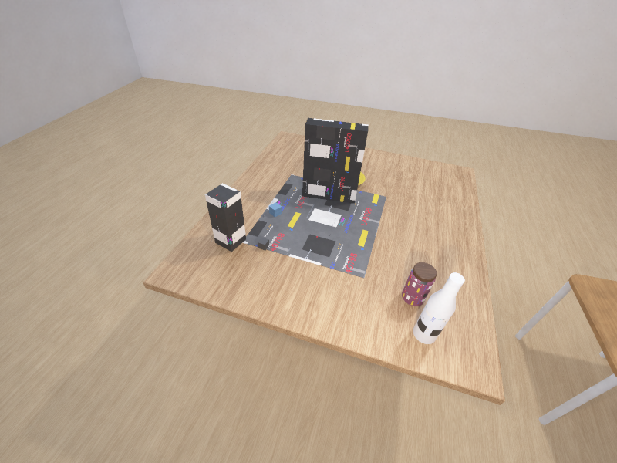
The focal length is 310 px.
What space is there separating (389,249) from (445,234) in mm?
233

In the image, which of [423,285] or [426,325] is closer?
[426,325]

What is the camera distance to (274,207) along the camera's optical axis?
112.1cm

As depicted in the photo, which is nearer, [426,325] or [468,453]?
[426,325]

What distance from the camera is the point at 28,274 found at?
5.486 ft

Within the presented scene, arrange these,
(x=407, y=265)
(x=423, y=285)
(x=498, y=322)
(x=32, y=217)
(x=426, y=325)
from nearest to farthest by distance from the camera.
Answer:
(x=426, y=325), (x=423, y=285), (x=407, y=265), (x=498, y=322), (x=32, y=217)

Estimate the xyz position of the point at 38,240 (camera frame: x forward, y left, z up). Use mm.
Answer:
(1855, 1602, -53)

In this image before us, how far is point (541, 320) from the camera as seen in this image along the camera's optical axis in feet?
5.299

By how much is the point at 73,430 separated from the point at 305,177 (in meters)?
1.280

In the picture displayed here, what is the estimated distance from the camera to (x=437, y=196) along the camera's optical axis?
128.3cm

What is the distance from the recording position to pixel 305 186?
3.938ft

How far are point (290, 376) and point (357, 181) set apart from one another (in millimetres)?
871

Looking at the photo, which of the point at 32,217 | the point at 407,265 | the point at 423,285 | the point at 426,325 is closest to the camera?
the point at 426,325

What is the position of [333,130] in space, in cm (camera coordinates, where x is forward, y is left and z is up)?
(103.3, -8.3, 33.3)

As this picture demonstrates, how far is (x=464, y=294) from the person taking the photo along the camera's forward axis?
0.922m

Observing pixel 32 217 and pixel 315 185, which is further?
pixel 32 217

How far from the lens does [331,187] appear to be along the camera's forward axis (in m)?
1.183

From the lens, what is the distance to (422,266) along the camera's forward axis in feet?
2.718

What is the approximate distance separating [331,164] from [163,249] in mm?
1241

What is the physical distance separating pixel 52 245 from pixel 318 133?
5.821ft

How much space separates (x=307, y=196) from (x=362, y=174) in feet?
0.932

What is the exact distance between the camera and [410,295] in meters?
0.856

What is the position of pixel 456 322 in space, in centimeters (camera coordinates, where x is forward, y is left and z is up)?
(85.0, -40.4, -24.9)
